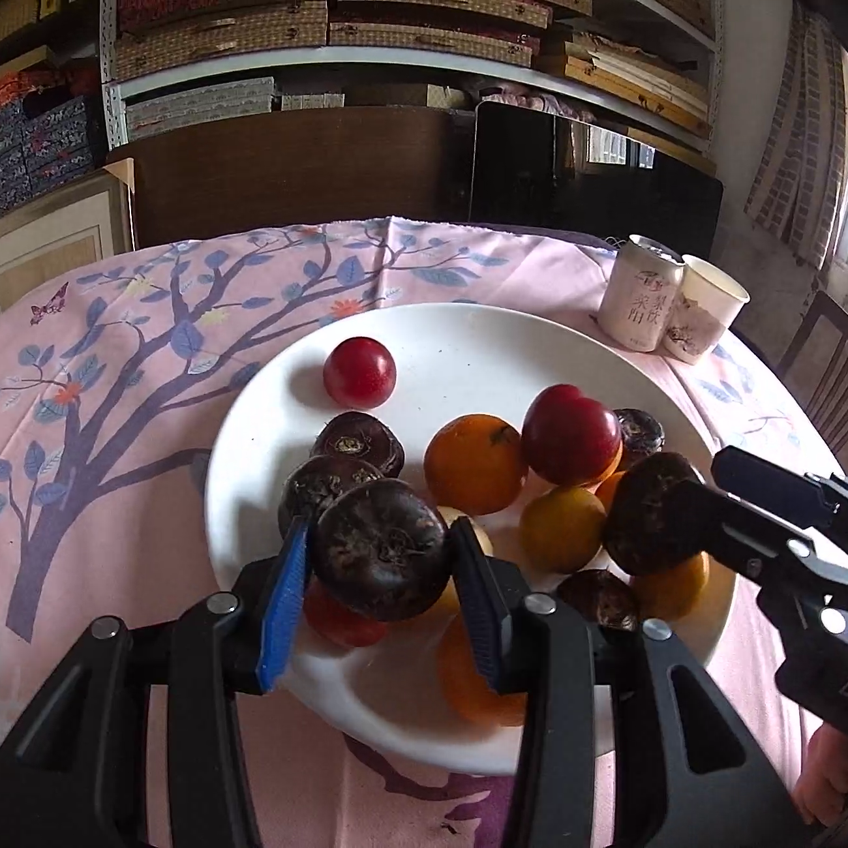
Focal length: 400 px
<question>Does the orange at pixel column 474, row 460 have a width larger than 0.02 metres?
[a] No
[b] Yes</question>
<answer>b</answer>
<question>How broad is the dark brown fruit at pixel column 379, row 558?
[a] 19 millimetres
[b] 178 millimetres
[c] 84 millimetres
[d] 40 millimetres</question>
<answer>d</answer>
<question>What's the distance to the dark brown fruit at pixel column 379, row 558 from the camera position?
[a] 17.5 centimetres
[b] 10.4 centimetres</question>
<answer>b</answer>
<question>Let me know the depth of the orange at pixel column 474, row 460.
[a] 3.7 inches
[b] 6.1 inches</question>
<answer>b</answer>
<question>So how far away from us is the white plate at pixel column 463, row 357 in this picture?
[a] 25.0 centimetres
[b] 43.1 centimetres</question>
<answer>a</answer>
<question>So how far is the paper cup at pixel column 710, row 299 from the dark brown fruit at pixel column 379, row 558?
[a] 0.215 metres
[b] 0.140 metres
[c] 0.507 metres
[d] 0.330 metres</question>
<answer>d</answer>
